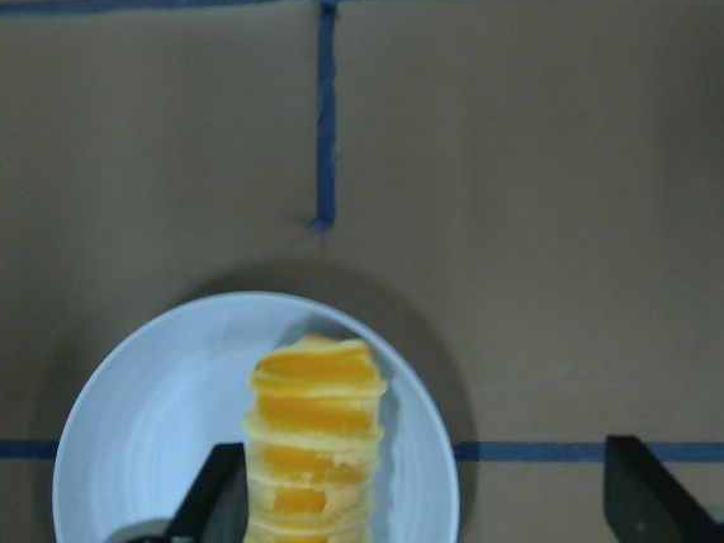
**fingers to the plate @ [168, 396] how far
Answer in cm. Digits only.**
18.6

